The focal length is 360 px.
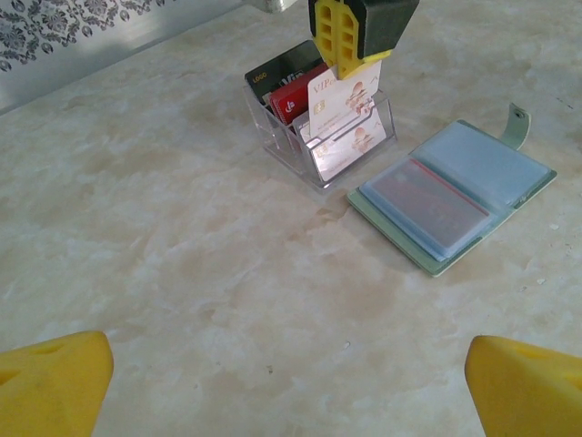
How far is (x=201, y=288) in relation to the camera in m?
0.297

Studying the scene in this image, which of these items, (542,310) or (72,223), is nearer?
(542,310)

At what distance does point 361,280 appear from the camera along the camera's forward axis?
0.928 ft

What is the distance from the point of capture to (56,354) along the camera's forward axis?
0.250ft

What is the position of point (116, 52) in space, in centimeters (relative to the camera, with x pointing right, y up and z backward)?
(-26.2, 26.4, -55.3)

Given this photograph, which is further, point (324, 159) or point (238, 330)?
point (324, 159)

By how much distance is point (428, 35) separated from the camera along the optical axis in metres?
0.475

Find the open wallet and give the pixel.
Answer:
(486, 155)

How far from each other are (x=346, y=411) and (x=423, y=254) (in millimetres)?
130

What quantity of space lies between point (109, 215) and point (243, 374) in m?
0.213

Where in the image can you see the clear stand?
(321, 172)

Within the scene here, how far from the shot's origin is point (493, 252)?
0.283 metres

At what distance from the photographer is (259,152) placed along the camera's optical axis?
383 millimetres

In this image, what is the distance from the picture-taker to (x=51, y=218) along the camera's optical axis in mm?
365

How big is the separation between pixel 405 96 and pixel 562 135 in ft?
0.521

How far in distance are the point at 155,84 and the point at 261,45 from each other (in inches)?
6.25

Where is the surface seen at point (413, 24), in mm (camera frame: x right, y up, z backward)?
(180, 277, -497)

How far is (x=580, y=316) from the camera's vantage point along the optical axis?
246 millimetres

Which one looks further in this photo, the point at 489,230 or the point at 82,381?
the point at 489,230
